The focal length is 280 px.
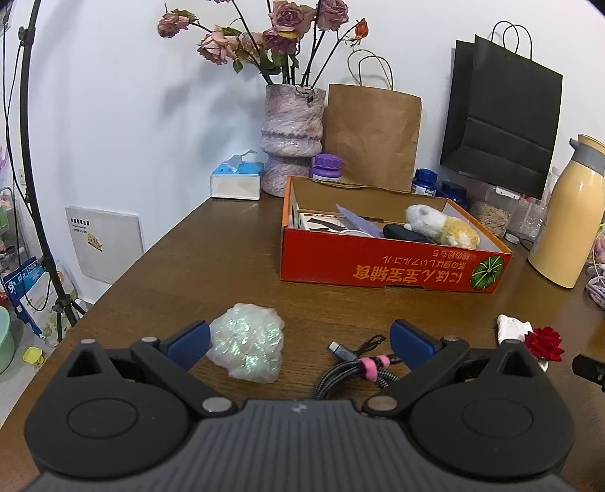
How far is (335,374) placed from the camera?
208 mm

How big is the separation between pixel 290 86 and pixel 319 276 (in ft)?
1.200

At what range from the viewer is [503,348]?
3.02 inches

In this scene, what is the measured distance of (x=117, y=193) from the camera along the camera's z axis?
76.9cm

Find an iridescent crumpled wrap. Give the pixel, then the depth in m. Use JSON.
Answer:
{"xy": [248, 350], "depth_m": 0.187}

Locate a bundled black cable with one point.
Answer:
(356, 369)

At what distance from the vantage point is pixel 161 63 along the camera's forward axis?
0.562 meters

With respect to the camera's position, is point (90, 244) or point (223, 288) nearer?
point (223, 288)

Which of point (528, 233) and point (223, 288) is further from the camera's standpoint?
point (528, 233)

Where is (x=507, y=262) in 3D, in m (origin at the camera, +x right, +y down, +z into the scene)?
(0.293, 0.014, 0.322)

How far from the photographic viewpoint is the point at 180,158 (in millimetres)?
693

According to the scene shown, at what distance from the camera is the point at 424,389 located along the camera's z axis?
0.064 meters

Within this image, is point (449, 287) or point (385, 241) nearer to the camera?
point (385, 241)

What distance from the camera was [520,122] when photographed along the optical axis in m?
0.424

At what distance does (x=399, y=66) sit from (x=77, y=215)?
3.796 feet

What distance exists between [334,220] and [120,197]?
73.1 centimetres

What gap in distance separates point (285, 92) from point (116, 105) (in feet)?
1.841

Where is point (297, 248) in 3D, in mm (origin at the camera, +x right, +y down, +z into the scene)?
(-4, -4, 307)

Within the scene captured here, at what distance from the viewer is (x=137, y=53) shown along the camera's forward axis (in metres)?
0.546
